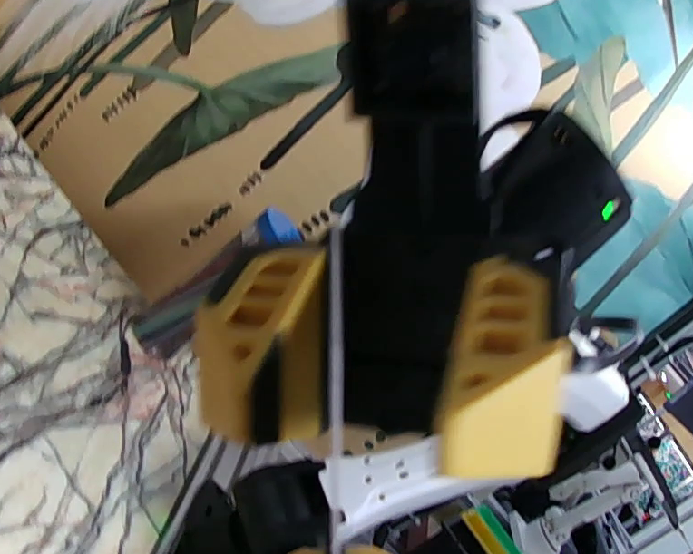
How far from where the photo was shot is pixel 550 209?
0.806ft

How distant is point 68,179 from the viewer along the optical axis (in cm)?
72.1

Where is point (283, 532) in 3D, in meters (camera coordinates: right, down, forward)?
(-0.048, 0.196, 0.434)

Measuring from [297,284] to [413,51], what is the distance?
7.6 cm

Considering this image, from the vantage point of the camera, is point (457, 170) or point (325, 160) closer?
point (457, 170)

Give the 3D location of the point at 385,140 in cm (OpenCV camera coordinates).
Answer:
(1.3, -4.5, 19.8)

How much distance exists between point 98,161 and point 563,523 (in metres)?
1.222

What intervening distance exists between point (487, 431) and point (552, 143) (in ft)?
0.525

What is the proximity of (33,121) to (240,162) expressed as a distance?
294 millimetres

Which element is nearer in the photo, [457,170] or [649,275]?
[457,170]

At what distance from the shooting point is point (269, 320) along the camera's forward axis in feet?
0.474

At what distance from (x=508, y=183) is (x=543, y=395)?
137mm

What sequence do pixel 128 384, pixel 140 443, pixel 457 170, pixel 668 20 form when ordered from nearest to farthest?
pixel 457 170, pixel 140 443, pixel 128 384, pixel 668 20

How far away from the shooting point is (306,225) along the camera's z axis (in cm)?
72.5

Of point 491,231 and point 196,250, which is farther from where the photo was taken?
point 196,250

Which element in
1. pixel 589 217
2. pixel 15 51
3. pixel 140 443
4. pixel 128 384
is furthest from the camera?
pixel 15 51

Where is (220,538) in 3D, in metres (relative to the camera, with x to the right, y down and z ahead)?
(-0.105, 0.220, 0.469)

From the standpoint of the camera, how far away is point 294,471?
0.462 meters

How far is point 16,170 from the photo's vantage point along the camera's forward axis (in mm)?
611

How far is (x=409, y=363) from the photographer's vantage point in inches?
7.77

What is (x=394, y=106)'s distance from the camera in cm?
17.8

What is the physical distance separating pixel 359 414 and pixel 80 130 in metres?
0.650

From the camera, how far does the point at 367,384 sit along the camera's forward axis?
201 millimetres
